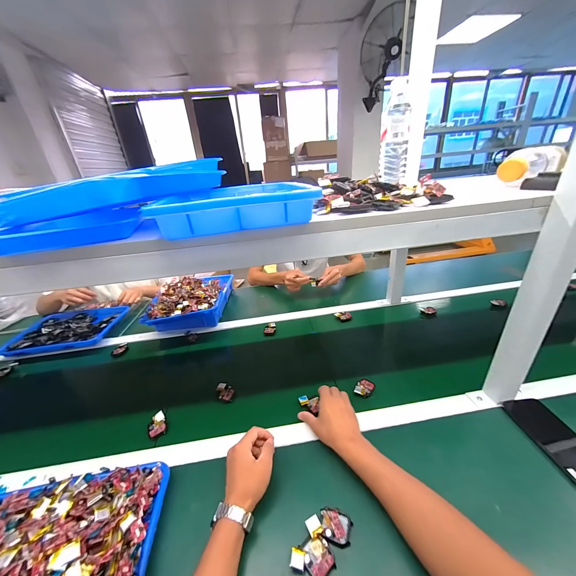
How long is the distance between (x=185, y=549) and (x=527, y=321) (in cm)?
67.6

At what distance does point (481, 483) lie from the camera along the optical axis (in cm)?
38.7

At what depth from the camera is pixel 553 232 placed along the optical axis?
0.375 meters

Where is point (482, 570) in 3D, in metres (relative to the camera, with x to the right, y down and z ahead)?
(0.208, 0.302, 0.261)

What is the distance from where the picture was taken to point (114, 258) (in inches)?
12.95

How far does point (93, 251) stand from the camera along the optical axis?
0.320m

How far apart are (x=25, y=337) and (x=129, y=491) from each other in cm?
77.0

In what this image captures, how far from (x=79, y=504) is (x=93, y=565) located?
0.093 metres

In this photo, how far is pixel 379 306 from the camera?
860 millimetres

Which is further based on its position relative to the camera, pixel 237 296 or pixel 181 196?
pixel 237 296

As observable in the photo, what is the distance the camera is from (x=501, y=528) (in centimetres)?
35.4

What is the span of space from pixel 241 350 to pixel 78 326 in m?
0.591

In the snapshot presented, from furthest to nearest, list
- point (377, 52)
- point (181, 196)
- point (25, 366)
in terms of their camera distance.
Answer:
point (377, 52)
point (25, 366)
point (181, 196)

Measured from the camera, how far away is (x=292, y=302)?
108.1 centimetres

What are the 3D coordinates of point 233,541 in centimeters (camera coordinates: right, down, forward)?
(-7.2, 33.4, 32.1)

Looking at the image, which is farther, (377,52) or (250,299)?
(377,52)

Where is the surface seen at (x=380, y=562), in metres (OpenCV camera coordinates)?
(0.122, 0.365, 0.324)

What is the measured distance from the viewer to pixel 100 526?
13.61 inches

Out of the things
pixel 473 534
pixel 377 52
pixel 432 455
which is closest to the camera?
pixel 473 534

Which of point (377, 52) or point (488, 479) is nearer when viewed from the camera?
point (488, 479)

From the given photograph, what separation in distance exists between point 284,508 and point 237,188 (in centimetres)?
59.0

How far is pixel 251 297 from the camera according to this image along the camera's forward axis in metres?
1.049

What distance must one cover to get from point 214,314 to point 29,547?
56.6 cm
